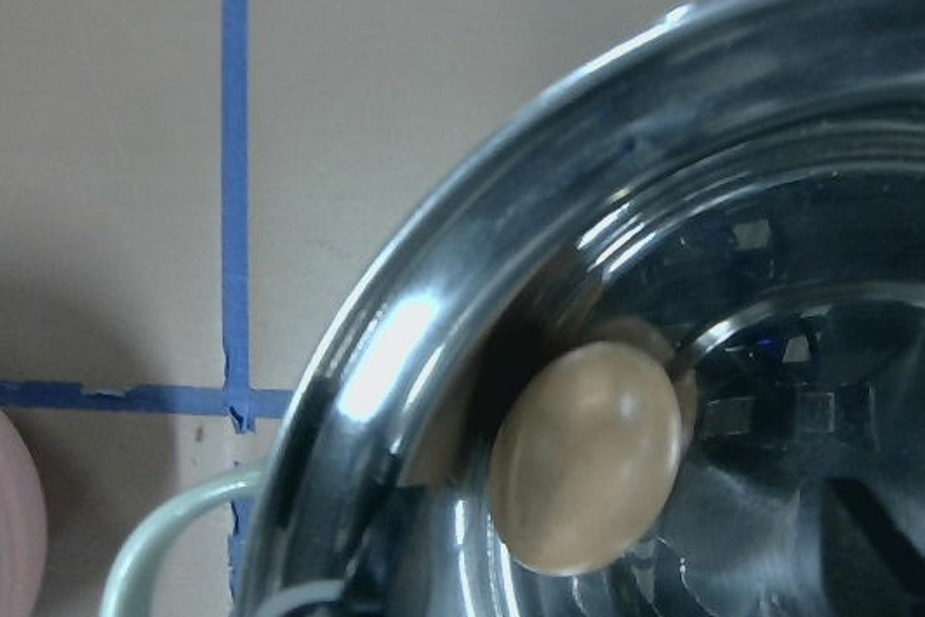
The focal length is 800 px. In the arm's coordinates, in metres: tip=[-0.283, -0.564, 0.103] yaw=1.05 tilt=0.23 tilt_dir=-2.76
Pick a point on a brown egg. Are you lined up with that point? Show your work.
Brown egg: at (585, 456)
Where the gripper would land: (633, 474)
Error right in the picture ≈ -0.011 m
Error up in the picture ≈ 0.005 m
Picture right, in the arm's axes = (cos(yaw), sin(yaw)) = (cos(1.05), sin(1.05)) = (0.498, 0.867)
Picture up, in the arm's axes = (-sin(yaw), cos(yaw)) = (-0.867, 0.498)
Move = error right × picture right + error up × picture up = -0.011 × (0.498, 0.867) + 0.005 × (-0.867, 0.498) = (-0.010, -0.007) m
New position = tip + move = (-0.283, -0.564) + (-0.010, -0.007) = (-0.293, -0.571) m
Distance to move = √((-0.010)² + (-0.007)²) = 0.012 m
Lined up (within 0.02 m)? 0.012 < 0.02, so yes
